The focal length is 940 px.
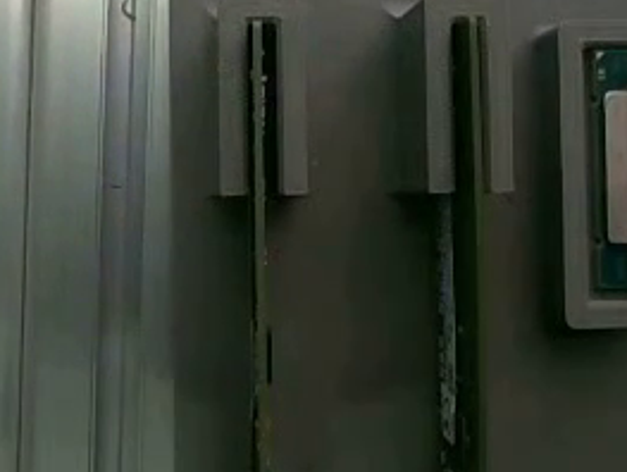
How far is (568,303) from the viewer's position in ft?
0.60

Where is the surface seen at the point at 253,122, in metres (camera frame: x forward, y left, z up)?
(0.161, 0.010, 0.020)

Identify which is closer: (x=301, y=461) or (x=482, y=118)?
(x=482, y=118)

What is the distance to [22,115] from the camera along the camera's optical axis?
18.6cm

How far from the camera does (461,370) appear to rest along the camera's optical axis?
0.576 feet

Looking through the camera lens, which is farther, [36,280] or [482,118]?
[36,280]

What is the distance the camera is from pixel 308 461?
0.19 m

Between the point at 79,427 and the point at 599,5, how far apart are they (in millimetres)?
135

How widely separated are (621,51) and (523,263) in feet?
0.15

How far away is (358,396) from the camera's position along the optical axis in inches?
7.36

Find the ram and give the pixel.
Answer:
(265, 292)

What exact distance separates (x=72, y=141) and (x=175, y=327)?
0.141 feet

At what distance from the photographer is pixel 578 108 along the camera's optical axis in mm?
181

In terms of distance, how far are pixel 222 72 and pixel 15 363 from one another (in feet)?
0.24

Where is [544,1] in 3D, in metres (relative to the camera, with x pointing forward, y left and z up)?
(0.190, -0.046, 0.047)

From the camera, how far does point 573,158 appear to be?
182 mm

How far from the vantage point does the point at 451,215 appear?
0.570ft
